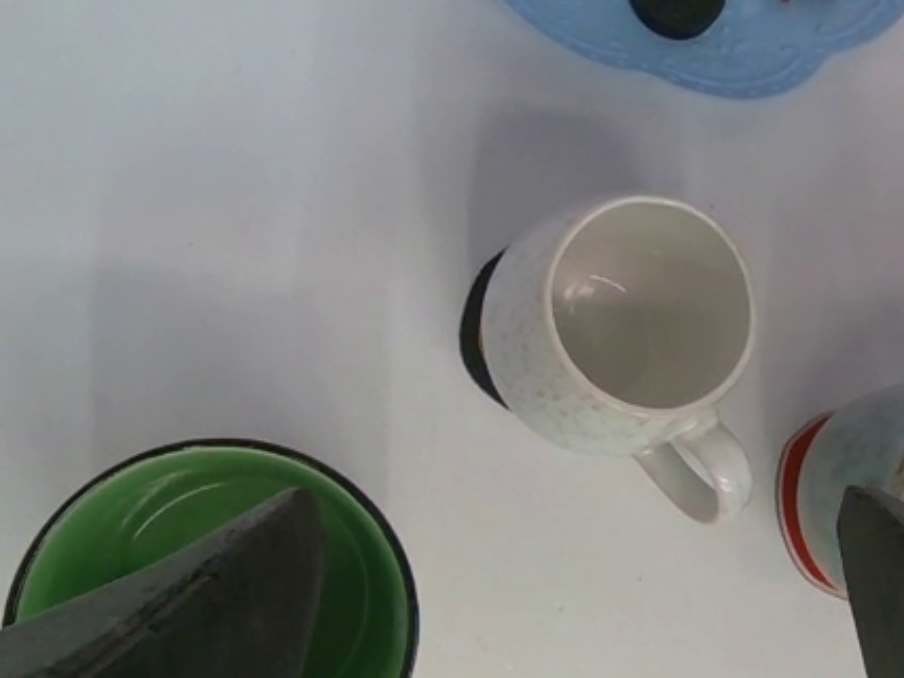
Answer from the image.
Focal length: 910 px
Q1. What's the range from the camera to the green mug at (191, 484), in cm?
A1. Around 26.3 centimeters

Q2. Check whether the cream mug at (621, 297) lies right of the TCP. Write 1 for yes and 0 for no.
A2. 1

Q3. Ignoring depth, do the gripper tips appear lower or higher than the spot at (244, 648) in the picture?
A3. Higher

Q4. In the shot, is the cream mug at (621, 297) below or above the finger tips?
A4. Above

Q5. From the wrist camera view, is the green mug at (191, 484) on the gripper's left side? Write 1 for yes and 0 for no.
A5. 1

